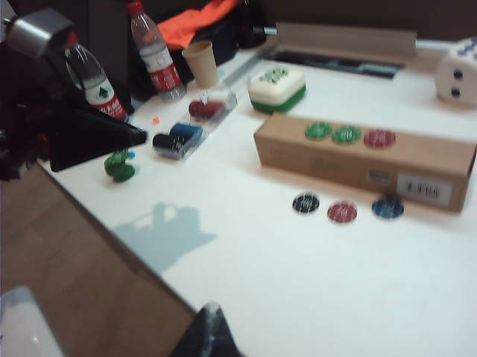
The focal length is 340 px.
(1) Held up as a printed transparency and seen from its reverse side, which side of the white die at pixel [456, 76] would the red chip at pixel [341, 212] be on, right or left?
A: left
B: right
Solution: B
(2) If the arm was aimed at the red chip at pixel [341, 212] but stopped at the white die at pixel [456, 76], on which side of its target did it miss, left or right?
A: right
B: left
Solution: A
